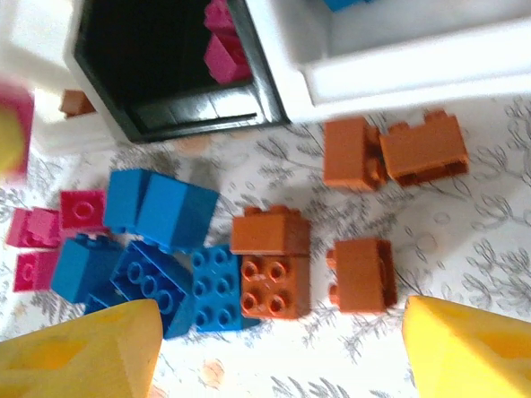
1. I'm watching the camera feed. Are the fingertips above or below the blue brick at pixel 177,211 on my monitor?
below
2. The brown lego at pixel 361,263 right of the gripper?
yes
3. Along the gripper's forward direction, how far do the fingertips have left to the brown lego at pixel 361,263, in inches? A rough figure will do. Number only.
2
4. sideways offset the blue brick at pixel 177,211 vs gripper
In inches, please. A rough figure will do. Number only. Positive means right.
-2
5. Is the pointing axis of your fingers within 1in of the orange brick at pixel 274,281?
no
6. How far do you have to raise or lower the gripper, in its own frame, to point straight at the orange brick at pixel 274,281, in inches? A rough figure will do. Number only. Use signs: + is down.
2
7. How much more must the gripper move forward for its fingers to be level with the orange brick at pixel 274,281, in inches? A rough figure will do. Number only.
3
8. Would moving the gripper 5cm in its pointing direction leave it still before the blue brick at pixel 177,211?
yes
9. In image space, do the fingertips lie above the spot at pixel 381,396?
yes
